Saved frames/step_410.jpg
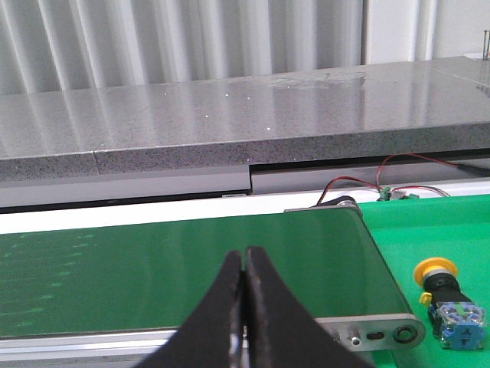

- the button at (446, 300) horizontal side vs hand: right
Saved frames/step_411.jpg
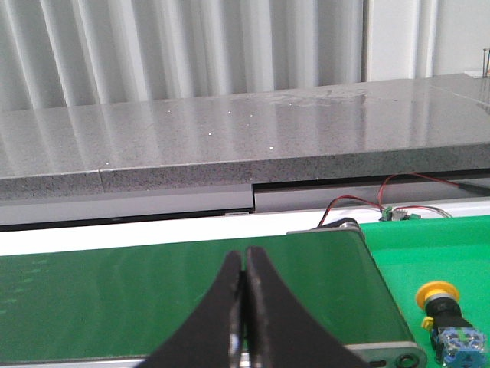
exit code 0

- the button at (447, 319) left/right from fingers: 0.17 m to the right
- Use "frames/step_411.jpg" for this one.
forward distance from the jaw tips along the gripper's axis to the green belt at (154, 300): 0.17 m
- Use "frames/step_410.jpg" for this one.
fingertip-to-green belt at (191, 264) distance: 0.22 m
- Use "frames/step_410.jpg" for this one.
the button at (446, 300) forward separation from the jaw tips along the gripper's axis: 0.16 m
